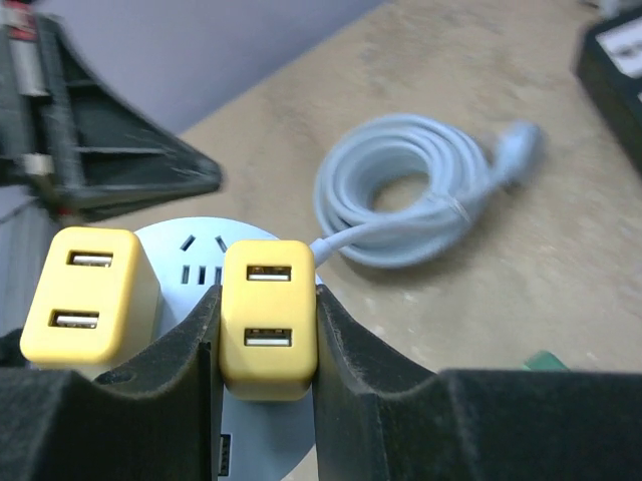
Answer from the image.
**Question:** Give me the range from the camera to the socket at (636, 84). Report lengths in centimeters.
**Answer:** The socket at (636, 84) sits about 24.4 cm away.

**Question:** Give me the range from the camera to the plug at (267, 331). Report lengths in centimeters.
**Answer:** The plug at (267, 331) sits about 11.3 cm away.

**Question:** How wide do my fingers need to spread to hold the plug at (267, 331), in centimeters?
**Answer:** Maybe 2.4 cm.

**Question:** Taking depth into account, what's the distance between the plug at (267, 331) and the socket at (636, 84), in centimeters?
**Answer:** Looks like 27.0 cm.

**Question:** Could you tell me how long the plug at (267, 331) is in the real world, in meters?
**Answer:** 0.043 m, roughly.

